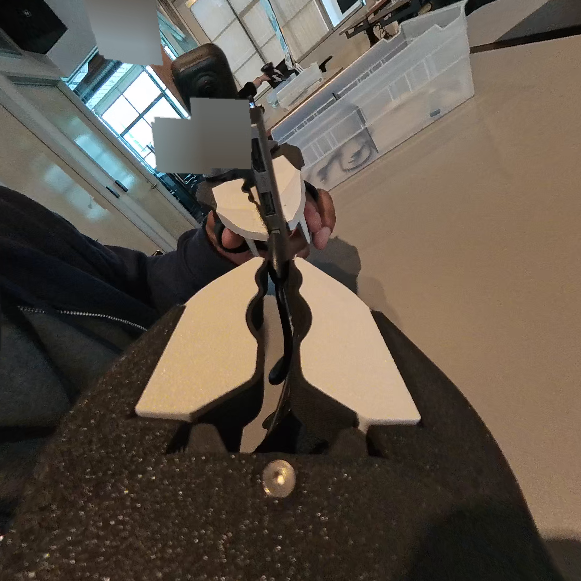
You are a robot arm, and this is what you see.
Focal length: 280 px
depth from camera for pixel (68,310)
26.0 cm
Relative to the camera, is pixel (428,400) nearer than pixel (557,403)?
yes
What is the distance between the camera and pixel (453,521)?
4.9 cm
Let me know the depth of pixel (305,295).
10.3 cm
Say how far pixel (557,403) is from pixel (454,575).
13.8 cm
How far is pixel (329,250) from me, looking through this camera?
33.8 cm
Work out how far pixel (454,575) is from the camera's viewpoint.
4.4 cm
